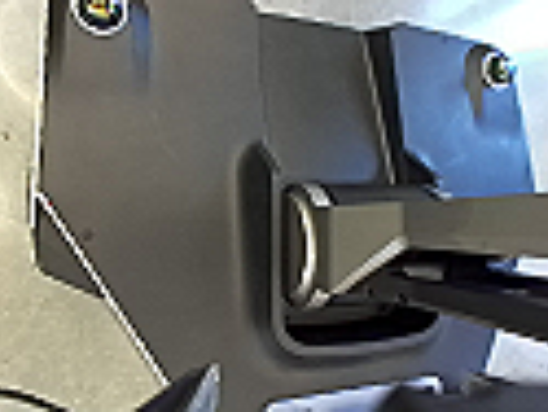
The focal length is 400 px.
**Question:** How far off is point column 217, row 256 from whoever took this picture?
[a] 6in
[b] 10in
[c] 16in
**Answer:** c

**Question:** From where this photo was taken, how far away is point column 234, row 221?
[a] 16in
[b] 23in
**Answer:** a

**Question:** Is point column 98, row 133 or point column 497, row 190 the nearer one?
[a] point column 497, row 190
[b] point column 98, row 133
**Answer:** b

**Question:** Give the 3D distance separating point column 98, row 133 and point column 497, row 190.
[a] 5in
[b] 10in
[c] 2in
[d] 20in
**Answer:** d

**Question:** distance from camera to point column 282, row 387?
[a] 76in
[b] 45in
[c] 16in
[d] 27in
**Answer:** c

